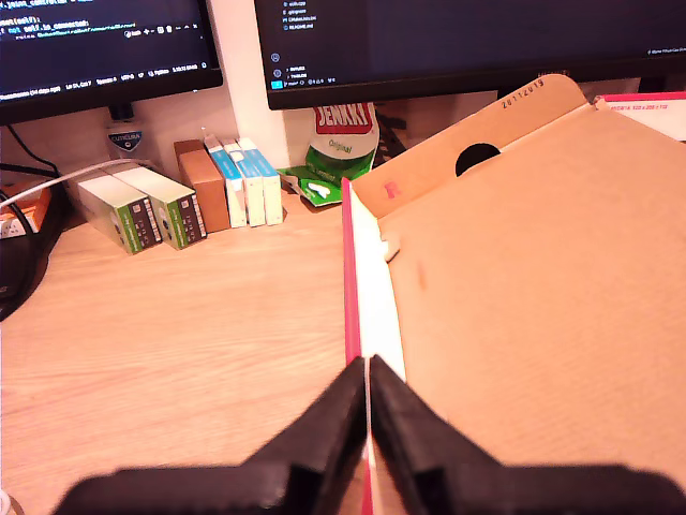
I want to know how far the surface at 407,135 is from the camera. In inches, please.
25.0
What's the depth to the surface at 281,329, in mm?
356
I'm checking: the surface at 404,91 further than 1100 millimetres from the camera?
no
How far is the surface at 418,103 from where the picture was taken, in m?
0.612
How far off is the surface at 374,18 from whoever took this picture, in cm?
44.1
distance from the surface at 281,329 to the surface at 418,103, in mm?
384
